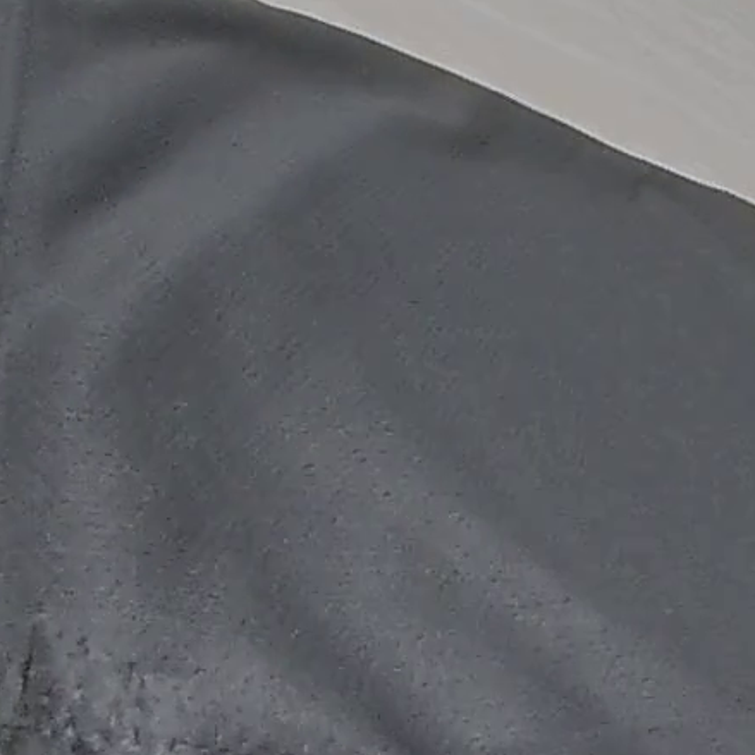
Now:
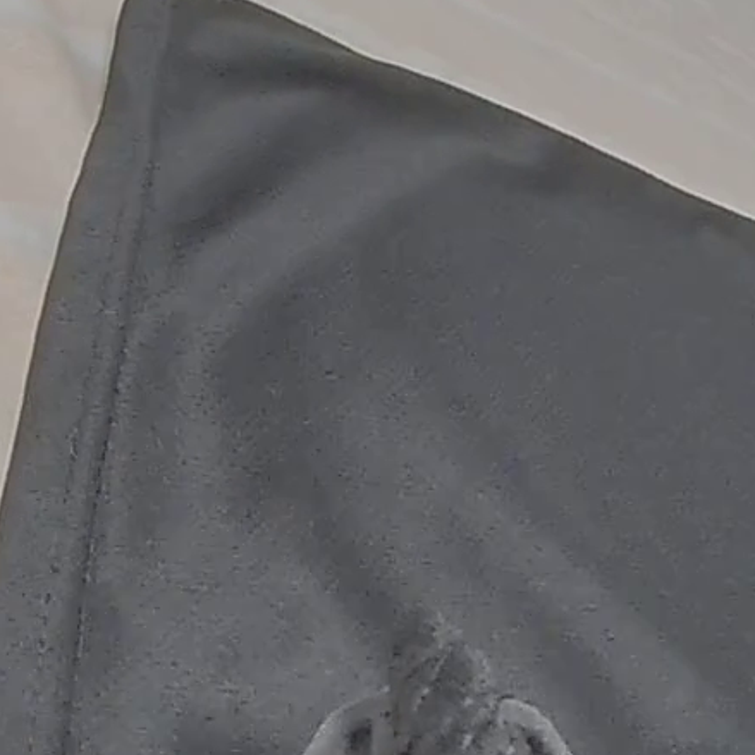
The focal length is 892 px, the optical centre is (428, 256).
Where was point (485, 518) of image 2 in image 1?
[456, 545]
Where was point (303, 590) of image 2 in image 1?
[242, 668]
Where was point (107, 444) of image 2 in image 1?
out of view
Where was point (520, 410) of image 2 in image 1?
[480, 406]
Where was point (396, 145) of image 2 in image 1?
[309, 103]
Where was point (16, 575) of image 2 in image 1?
out of view
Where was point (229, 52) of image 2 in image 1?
out of view
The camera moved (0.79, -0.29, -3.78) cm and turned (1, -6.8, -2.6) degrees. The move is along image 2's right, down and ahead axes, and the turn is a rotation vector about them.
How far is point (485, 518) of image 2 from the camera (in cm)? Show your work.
Same point in image 1: (456, 545)
Lens distortion: small
Without the rotation = (456, 545) rotated by (-1, 6.8, 2.6) degrees = (550, 569)
Disparity in x = 550 − 485 = 65 px
Pixels from centre = 550 − 428 = 122 px
Depth = (focal length × move right − pixels from centre × move ahead) / disparity = (892 × 0.79 − 122 × (-3.78)) / 65 = (704.68 − (-461.16)) / 65 = 1165.84 / 65 = 17.9 cm
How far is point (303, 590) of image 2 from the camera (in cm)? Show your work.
Same point in image 1: (242, 668)
Lens distortion: too large to triangulate
Depth ≈ 14.9 cm
